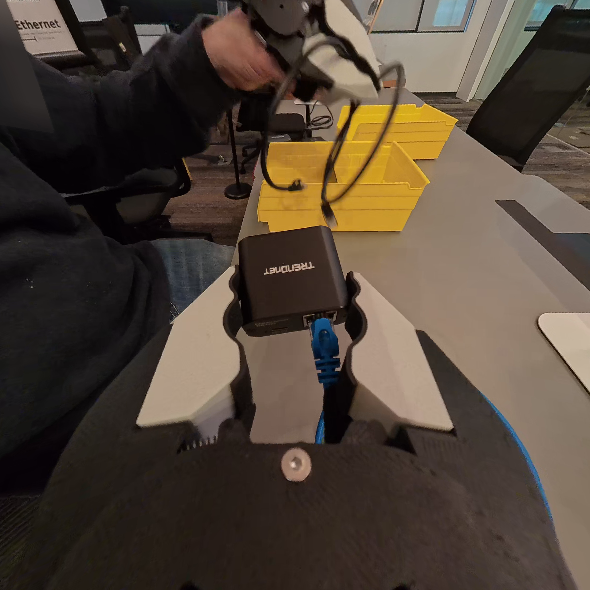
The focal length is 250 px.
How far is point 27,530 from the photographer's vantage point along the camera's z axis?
0.163m

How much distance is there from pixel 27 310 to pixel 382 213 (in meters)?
0.492

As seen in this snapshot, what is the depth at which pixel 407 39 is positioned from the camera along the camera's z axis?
3712 mm

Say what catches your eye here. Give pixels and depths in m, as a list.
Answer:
- grey table (447,287): 0.395 m

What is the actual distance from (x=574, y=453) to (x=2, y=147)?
610 millimetres

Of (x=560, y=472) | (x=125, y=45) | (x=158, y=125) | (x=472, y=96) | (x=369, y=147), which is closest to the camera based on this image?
(x=560, y=472)

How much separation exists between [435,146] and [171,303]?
2.729 ft

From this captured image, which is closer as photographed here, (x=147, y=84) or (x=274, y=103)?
(x=274, y=103)

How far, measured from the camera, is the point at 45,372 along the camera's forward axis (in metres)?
0.206

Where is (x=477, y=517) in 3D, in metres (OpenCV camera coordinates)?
(0.032, 0.039, 0.043)

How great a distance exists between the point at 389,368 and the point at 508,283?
0.454 m

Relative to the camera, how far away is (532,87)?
984 millimetres

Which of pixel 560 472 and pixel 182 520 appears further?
pixel 560 472

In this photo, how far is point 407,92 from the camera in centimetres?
141.9

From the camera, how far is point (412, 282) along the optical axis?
40.2cm

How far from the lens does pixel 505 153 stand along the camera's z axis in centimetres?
102.2

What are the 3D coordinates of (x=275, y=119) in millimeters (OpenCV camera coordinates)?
(-75, -671, 948)

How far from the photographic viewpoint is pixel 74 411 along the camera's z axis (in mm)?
231
